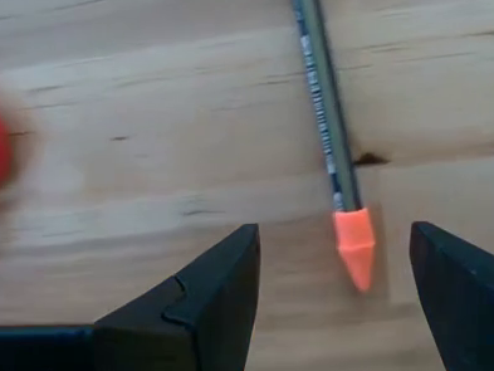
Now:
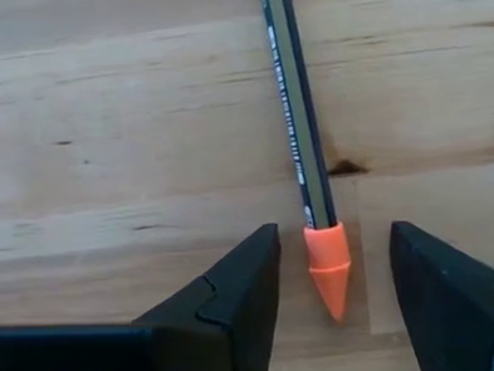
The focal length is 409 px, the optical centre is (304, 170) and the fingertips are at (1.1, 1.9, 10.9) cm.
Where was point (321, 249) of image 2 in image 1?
[348, 229]
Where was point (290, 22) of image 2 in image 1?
[323, 32]
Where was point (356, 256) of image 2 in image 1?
[378, 235]
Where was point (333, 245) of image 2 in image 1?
[359, 226]
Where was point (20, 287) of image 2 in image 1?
[82, 266]
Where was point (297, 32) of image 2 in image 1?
[327, 40]
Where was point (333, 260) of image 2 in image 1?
[359, 239]
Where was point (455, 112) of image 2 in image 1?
[465, 110]
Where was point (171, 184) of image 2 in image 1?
[217, 174]
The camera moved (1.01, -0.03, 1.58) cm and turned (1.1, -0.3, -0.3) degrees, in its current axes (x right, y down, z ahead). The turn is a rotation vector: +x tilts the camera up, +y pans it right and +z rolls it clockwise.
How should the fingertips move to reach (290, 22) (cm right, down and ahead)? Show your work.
Match in image 1: (323, 32)
Lens distortion: small
With the camera's turn undone = (323, 32) rotated by (-1.1, 0.3, 0.3) degrees = (326, 41)
Parallax in x = 326 - 290 = 36 px
Pixels from centre = 326 - 304 = 22 px
Depth = (focal length × move right - pixels from centre × move ahead) / parallax = (409 × 1.01 - 22 × 1.58) / 36 = (413.09 - 34.76) / 36 = 378.33 / 36 = 10.5 cm
Right of the camera = (x - centre x) × depth / focal length = (290 - 304) × 10.5 / 409 = -0.4 cm
Down from the camera = (y - centre y) × depth / focal length = (22 - 170) × 10.5 / 409 = -3.8 cm
From the fingertips = (right, down, depth) - fingertips = (-0.4, -3.8, 10.5) - (1.1, 1.9, 10.9) = (-1.5, -5.7, -0.4) cm
If I closed now, would that point be between the fingertips? no
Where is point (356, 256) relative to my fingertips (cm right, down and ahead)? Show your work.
Match in image 1: (378, 235)
Lens distortion: small
With the camera's turn undone = (378, 235) rotated by (-1.1, 0.3, 0.3) degrees = (380, 244)
Parallax in x = 380 - 356 = 24 px
Pixels from centre = 380 - 304 = 76 px
Depth = (focal length × move right - pixels from centre × move ahead) / parallax = (409 × 1.01 - 76 × 1.58) / 24 = (413.09 - 120.08) / 24 = 293.01 / 24 = 12.2 cm
Right of the camera = (x - centre x) × depth / focal length = (356 - 304) × 12.2 / 409 = 1.6 cm
Down from the camera = (y - centre y) × depth / focal length = (256 - 170) × 12.2 / 409 = 2.6 cm
From the fingertips = (right, down, depth) - fingertips = (1.6, 2.6, 12.2) - (1.1, 1.9, 10.9) = (0.5, 0.7, 1.3) cm
If I closed now, would that point be between the fingertips? maybe
